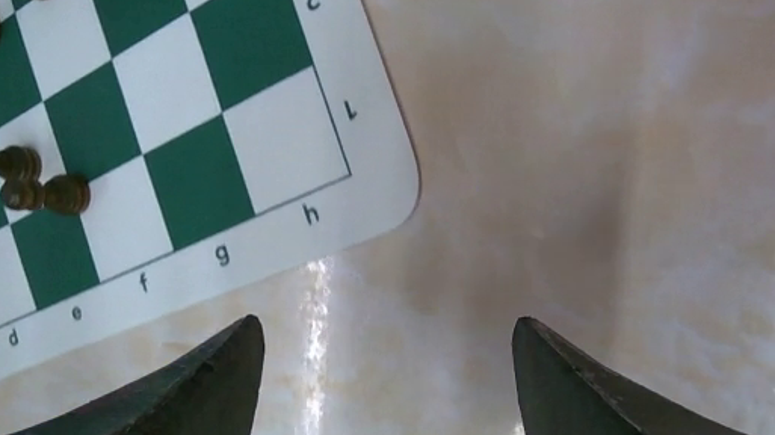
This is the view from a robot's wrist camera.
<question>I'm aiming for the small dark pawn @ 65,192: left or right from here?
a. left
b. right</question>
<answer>a</answer>
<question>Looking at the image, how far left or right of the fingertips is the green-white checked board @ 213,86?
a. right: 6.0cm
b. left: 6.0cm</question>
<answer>b</answer>
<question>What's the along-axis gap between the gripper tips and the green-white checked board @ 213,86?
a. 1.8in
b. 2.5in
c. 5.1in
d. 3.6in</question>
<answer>d</answer>
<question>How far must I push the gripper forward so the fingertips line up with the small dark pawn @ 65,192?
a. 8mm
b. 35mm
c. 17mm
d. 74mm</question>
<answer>d</answer>
